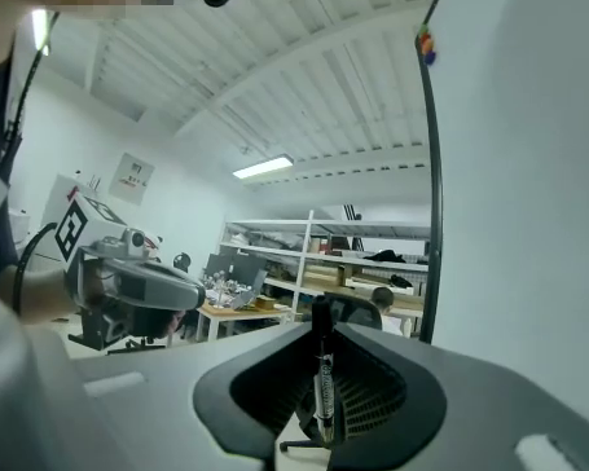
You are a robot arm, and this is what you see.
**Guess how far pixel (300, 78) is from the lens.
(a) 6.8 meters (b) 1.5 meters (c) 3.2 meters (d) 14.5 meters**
b

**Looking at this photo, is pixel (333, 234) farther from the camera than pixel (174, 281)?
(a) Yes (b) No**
a

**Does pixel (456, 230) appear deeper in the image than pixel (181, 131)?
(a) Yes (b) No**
b

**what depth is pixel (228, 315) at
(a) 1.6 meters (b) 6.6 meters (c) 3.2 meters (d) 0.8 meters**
a

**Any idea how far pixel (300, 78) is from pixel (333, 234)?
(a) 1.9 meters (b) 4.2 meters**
a

